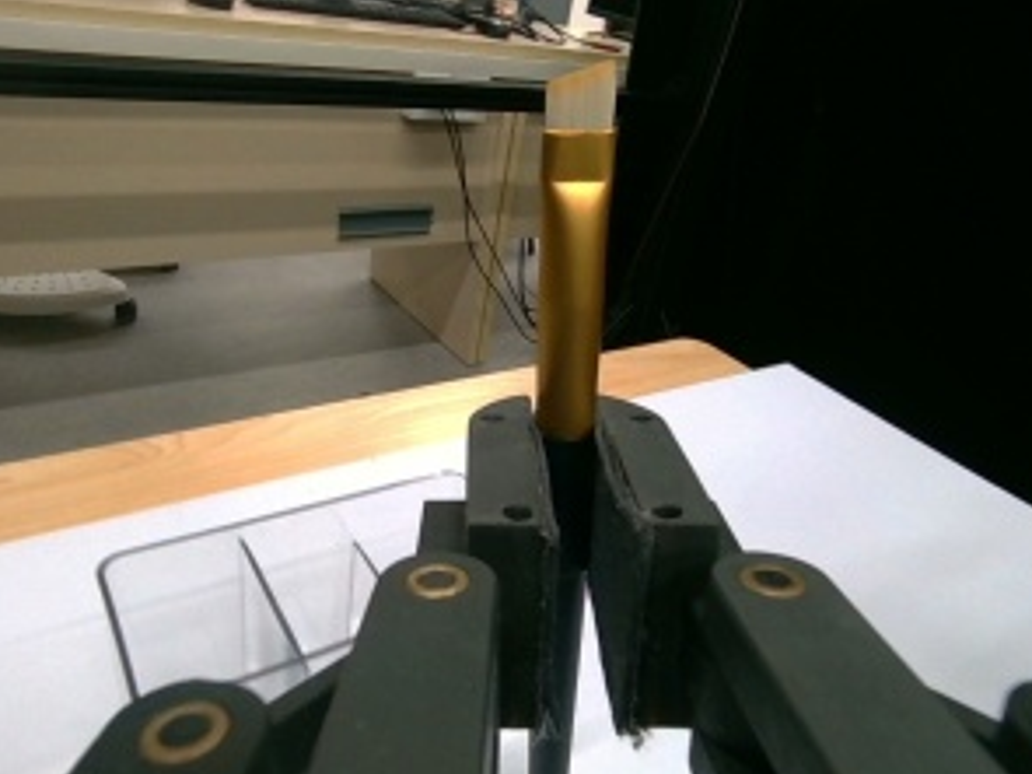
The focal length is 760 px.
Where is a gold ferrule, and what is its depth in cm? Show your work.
Location: (571, 295)
Edge pixels: (570, 440), (579, 131)
Apparent size = sqrt((579 - 570)^2 + (440 - 131)^2) = 309 px
Real size: about 3.9 cm
Distance from the camera = focal length * real size / apparent size = 760 * 3.9 / 309 = 9.6 cm
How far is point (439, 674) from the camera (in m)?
0.059
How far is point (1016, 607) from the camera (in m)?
0.424
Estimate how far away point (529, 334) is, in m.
1.997
